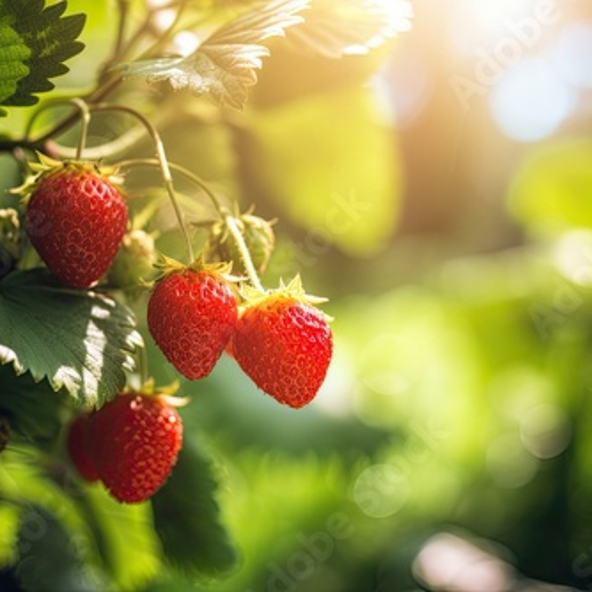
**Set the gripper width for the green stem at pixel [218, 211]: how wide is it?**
0.002 metres

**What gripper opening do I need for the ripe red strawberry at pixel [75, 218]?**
0.027 metres

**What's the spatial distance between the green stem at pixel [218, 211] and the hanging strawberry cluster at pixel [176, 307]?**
0.039 metres

